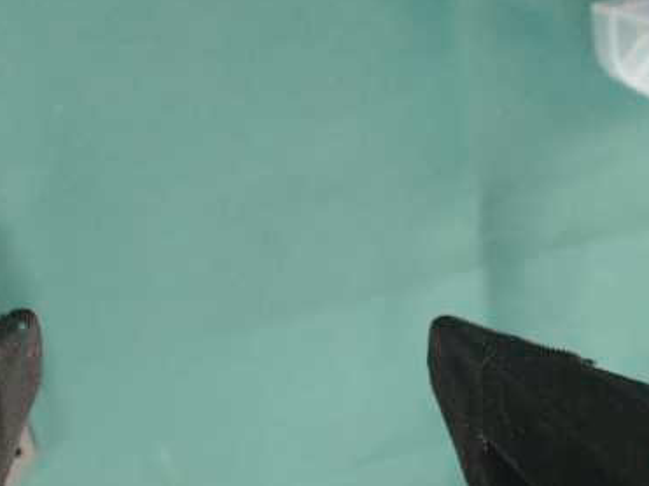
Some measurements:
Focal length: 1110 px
What's the distance from my viewpoint to pixel (286,86)?
[A] 392 millimeters
[B] 269 millimeters
-> A
how far is it pixel (506,32) to pixel (172,116)
[A] 263 millimeters
[B] 122 millimeters
[C] 563 millimeters
[D] 1208 millimeters
-> B
How far does pixel (501,161) lie from the point of view of this shot?
[A] 721 millimeters
[B] 422 millimeters
-> B
Find the distance between pixel (196,450) and the camera.
[A] 915 millimeters
[B] 436 millimeters
-> B
Determine whether pixel (193,399) is located at a distance greater than 220 millimeters from the camera.
[A] No
[B] Yes
-> B
Need depth of pixel (609,20) from the camera.
[A] 869 millimeters
[B] 396 millimeters
-> B
